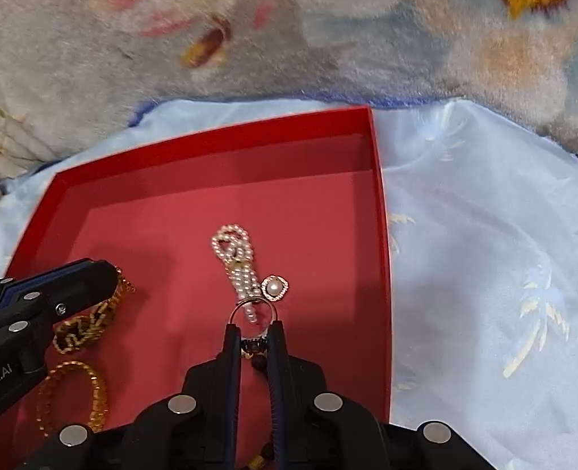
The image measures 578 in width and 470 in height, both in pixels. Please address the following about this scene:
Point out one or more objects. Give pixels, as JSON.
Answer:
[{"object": "thin ring", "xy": [253, 316]}]

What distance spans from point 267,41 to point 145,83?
0.116 meters

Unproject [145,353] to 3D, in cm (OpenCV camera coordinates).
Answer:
(-8.1, 6.7, 18.1)

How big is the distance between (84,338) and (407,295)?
190 mm

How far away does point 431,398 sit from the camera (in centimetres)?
13.9

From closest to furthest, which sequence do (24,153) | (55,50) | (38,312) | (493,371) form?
(38,312)
(493,371)
(55,50)
(24,153)

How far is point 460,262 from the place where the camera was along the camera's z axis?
160 mm

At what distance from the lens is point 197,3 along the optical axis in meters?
0.172

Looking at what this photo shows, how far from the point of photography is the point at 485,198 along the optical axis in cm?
16.4

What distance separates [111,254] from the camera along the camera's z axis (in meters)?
0.231

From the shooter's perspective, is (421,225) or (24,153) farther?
(24,153)

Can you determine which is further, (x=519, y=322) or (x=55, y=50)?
(x=55, y=50)

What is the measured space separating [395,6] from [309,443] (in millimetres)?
193

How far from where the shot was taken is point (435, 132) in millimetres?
186

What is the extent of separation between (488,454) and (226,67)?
0.884ft

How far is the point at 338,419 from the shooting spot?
0.233 ft

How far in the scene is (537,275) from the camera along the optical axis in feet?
0.460

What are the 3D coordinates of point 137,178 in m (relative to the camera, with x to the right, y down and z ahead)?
(-0.109, -0.042, 0.237)
